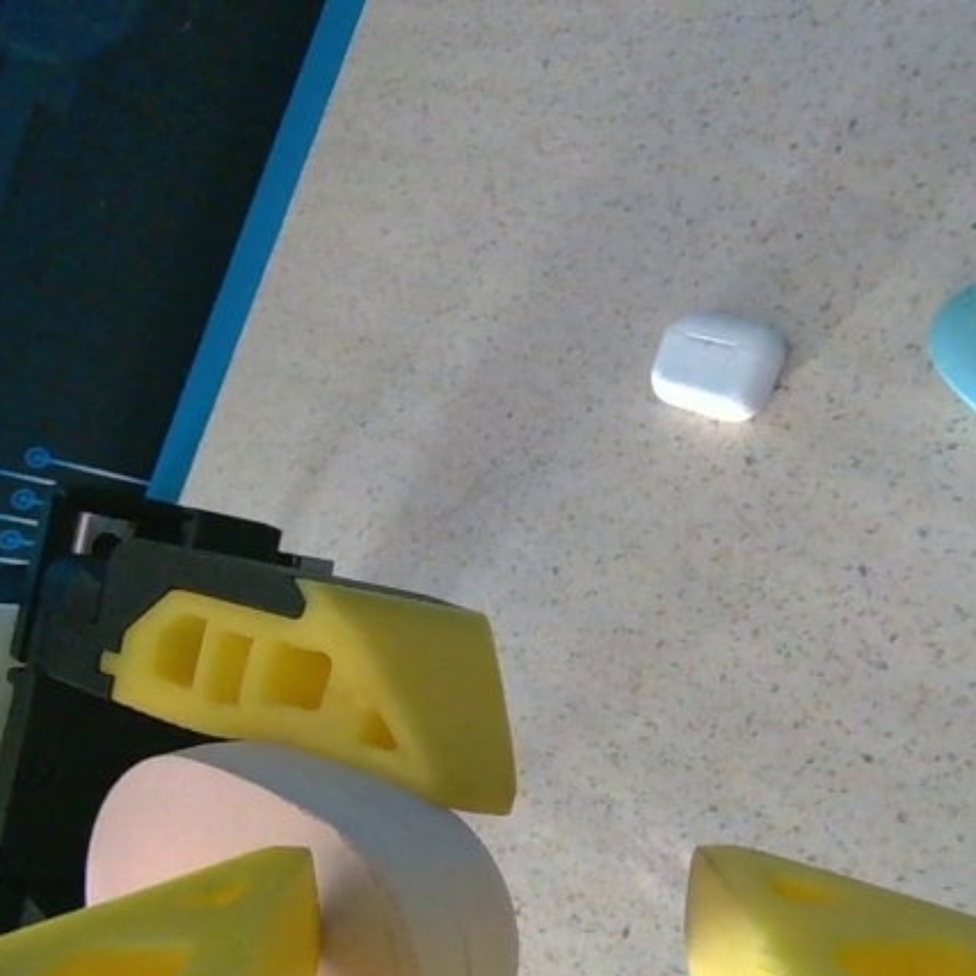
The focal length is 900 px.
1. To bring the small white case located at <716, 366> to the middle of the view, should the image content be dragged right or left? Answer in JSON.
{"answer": "left"}
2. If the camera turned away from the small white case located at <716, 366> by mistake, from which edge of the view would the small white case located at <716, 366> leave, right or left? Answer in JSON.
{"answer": "right"}
